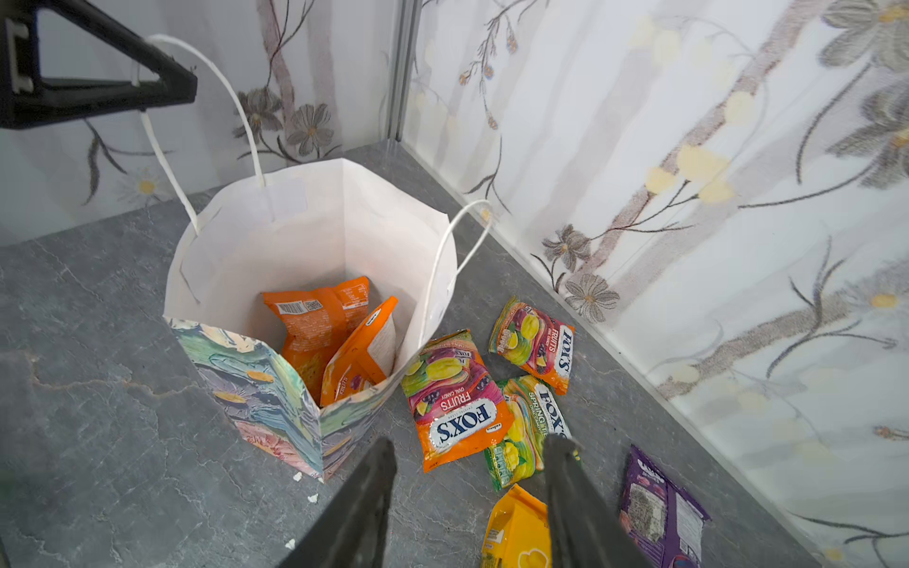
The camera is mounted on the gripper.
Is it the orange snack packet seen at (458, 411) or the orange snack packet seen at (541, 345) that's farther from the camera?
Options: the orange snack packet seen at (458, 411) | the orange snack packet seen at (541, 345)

the orange snack packet seen at (541, 345)

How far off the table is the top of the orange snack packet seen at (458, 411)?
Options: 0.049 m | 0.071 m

0.049 m

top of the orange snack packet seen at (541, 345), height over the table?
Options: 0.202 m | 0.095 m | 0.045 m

0.045 m

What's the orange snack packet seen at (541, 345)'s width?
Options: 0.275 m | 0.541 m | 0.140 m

0.140 m

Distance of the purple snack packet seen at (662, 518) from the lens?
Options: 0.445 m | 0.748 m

0.445 m

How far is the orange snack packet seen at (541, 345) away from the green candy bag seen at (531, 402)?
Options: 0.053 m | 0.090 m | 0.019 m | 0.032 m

0.090 m

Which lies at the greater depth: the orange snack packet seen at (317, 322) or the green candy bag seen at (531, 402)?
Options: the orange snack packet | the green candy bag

the green candy bag

